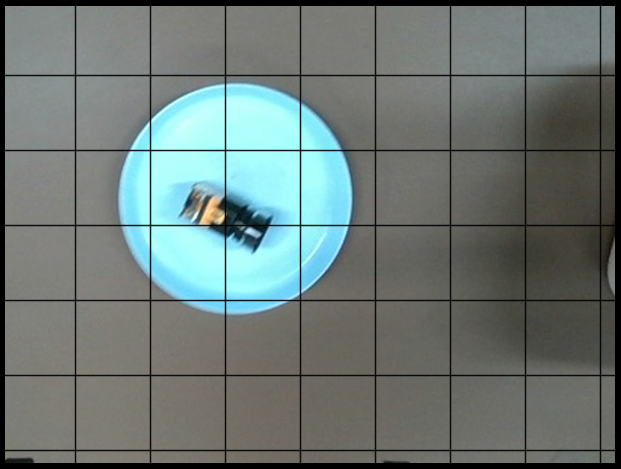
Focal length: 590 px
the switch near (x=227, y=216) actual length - 6.6 cm
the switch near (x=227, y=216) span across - 2.8 cm
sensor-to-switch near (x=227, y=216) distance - 45.5 cm
